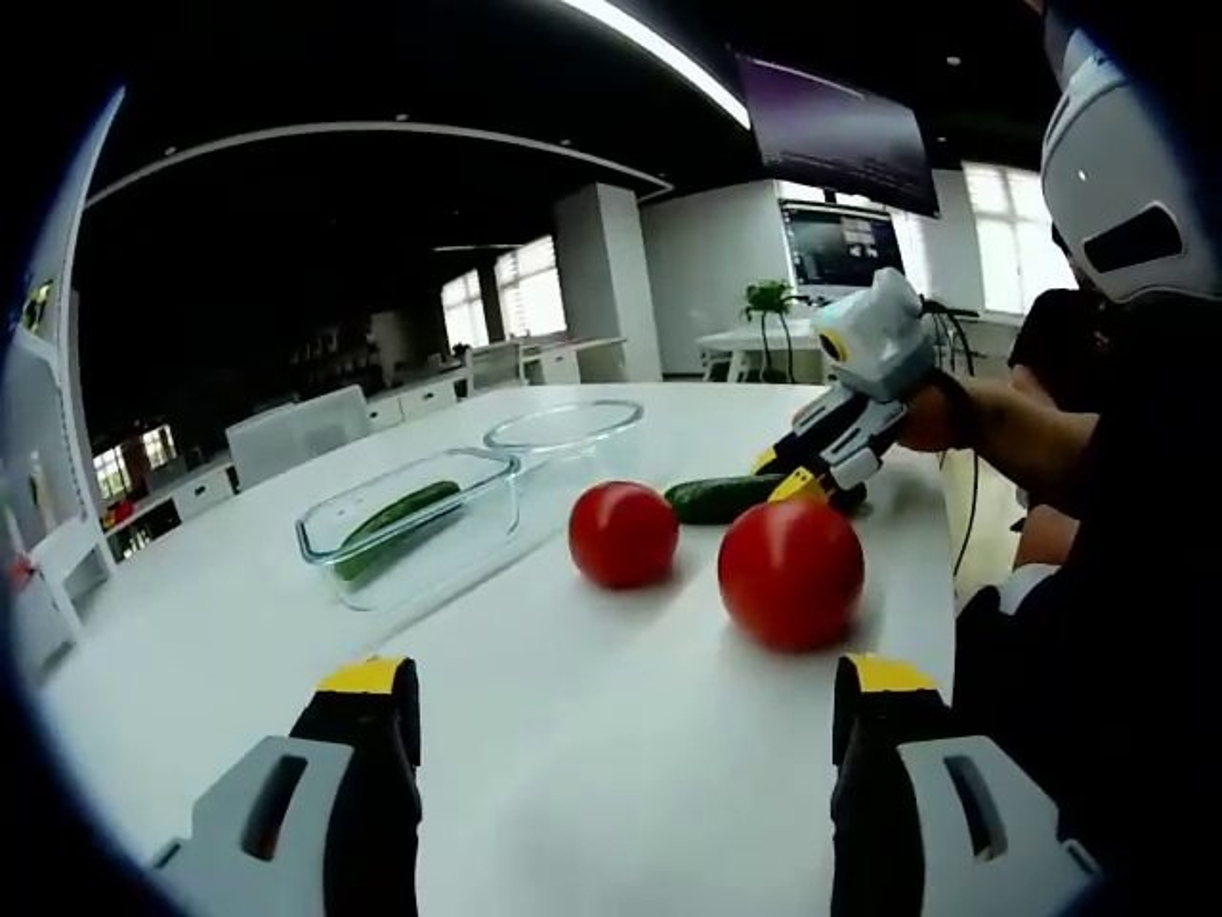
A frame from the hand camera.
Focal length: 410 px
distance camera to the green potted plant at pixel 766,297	253.7 cm
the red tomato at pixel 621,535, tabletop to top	5.9 cm
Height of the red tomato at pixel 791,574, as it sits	6.7 cm
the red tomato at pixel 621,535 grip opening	6.4 cm
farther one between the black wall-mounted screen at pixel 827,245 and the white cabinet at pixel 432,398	the white cabinet
